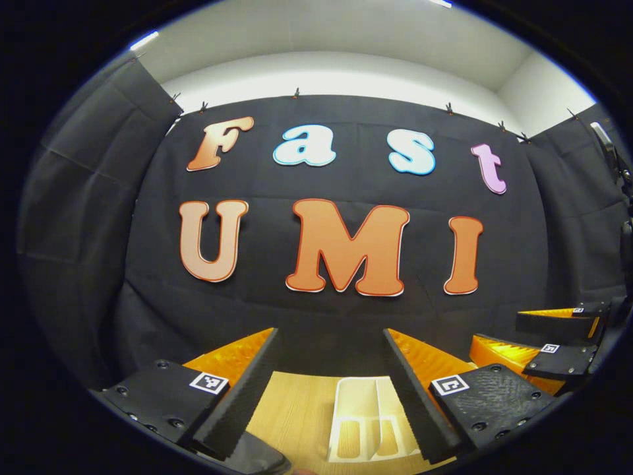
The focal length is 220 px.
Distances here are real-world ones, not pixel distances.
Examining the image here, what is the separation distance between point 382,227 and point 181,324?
92.0 centimetres

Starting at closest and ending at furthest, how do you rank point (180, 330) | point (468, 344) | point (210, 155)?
point (468, 344), point (180, 330), point (210, 155)

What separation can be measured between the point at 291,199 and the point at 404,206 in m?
0.398

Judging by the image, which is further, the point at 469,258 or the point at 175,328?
the point at 175,328

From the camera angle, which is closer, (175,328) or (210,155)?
(175,328)

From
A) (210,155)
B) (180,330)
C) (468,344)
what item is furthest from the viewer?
(210,155)

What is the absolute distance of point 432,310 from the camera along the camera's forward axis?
61.8 cm

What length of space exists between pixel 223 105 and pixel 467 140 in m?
1.311

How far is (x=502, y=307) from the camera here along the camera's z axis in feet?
1.645

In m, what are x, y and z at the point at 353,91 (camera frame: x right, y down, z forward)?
(0.170, -0.848, 0.819)

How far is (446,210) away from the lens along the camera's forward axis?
65.8 centimetres

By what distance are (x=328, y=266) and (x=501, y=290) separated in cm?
66.2

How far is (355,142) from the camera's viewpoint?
0.741m

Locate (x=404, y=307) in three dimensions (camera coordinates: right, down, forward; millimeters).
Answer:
(305, 277, 654)

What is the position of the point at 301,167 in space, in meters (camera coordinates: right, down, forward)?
(-0.057, -0.293, 0.743)

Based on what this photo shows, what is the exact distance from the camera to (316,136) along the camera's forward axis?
768 mm

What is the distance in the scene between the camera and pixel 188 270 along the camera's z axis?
72.6 centimetres

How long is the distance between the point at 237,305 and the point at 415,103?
4.276 feet

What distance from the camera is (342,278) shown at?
65.6 centimetres

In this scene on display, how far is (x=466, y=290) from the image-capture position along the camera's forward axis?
0.571 metres

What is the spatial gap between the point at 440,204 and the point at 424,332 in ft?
1.744

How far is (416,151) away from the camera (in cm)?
71.9

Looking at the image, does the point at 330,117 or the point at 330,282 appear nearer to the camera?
the point at 330,282
